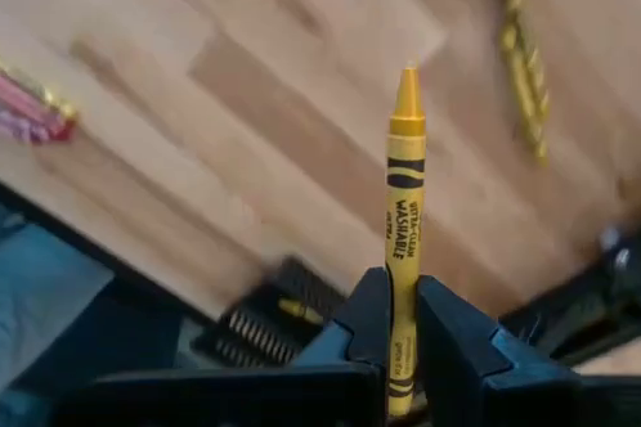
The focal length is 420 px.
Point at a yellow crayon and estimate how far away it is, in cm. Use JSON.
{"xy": [408, 135], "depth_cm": 9.1}
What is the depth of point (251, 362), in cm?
36.9
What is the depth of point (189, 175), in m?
0.311
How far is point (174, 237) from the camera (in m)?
0.347
